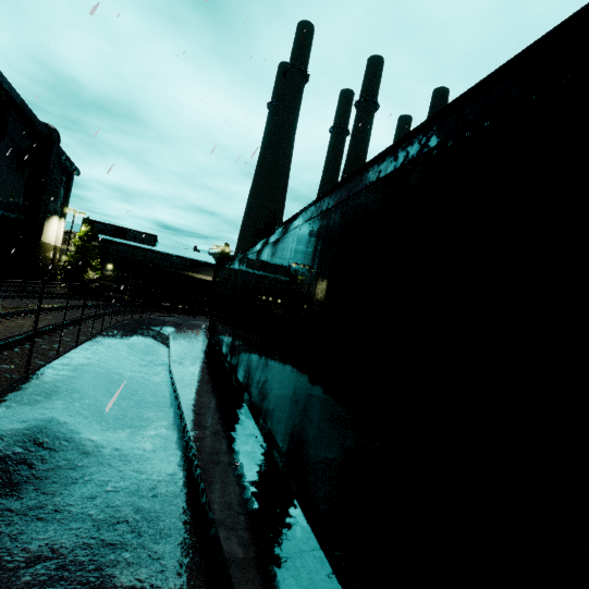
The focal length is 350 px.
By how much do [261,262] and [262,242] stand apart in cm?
48

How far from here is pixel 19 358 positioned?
26.9 feet

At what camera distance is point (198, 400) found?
25.8ft

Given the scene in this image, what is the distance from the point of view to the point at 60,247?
46.7 m

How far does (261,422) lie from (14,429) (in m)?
4.04

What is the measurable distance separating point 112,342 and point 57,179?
40096 millimetres

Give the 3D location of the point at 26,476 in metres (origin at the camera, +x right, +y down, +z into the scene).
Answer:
(-3.65, 2.47, 4.47)

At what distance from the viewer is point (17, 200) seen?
1331 inches

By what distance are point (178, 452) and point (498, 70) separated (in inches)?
260

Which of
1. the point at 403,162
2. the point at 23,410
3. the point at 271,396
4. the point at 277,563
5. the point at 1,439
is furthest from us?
the point at 23,410

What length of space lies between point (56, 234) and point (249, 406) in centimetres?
5213

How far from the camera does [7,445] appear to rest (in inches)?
185

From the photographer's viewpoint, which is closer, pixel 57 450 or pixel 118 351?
pixel 57 450

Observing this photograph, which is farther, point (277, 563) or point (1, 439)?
point (1, 439)

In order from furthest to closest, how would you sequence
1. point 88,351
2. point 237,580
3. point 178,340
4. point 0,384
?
point 178,340 → point 88,351 → point 0,384 → point 237,580

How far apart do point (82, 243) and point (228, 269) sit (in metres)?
44.0

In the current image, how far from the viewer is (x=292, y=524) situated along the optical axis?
12.9ft

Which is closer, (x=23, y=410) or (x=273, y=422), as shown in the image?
(x=273, y=422)

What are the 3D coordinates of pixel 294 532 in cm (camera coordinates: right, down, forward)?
(-1, 268, 378)

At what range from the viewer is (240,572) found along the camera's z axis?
3038 millimetres

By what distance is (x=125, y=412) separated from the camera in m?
7.44

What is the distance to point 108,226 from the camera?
5373cm

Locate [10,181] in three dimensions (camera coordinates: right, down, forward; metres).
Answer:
(-26.34, -10.40, 31.79)
